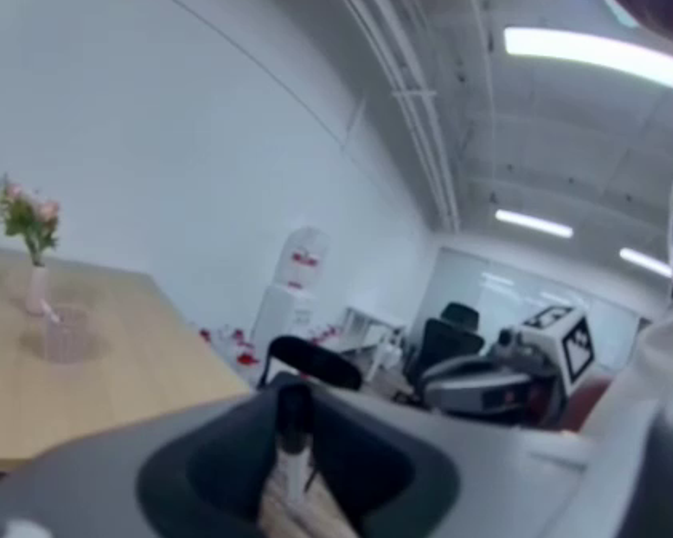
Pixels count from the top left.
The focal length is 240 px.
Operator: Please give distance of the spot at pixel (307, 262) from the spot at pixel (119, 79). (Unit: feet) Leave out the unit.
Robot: 5.2
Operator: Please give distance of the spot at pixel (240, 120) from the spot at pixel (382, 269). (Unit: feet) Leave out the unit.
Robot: 9.5
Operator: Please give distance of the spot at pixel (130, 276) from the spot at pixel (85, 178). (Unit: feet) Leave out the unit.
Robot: 1.6
